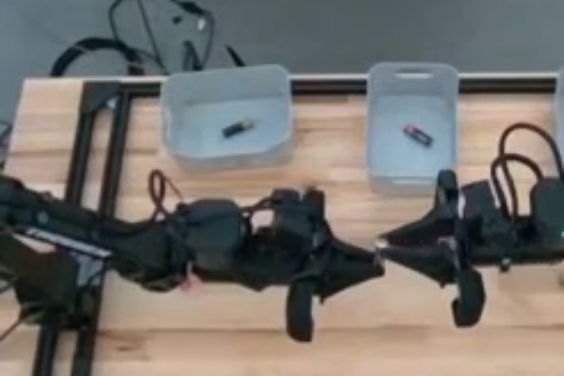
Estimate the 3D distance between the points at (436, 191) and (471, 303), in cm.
18.4
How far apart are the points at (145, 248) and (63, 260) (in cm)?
17.8
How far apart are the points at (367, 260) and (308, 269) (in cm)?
7.7
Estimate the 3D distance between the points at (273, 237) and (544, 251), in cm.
29.7
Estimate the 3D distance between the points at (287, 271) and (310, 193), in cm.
10.9
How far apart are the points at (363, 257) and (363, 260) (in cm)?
0.4
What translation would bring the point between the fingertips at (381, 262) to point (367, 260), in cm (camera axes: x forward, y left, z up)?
0.4, 1.6, 0.2
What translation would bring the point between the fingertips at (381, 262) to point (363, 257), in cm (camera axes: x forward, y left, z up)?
0.3, 2.1, 0.5
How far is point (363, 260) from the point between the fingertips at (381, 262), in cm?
2.2
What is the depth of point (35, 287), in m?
0.88
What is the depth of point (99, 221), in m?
0.77
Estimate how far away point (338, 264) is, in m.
0.81
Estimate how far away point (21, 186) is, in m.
0.71
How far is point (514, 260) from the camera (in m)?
0.81
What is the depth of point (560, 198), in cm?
74.5
